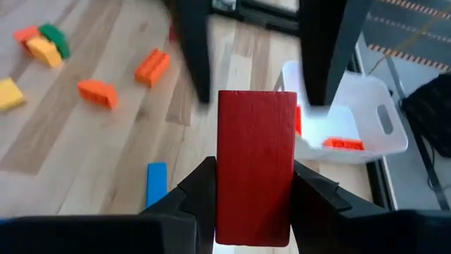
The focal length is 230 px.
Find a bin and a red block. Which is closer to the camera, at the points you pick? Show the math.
Bin: at (353, 127), depth ≈ 44.0 cm
Red block: at (255, 166), depth ≈ 8.9 cm
Depths: 8.9 < 44.0
Closer to the camera: red block
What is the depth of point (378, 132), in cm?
39.3
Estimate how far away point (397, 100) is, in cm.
189.4
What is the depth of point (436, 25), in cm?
272.1
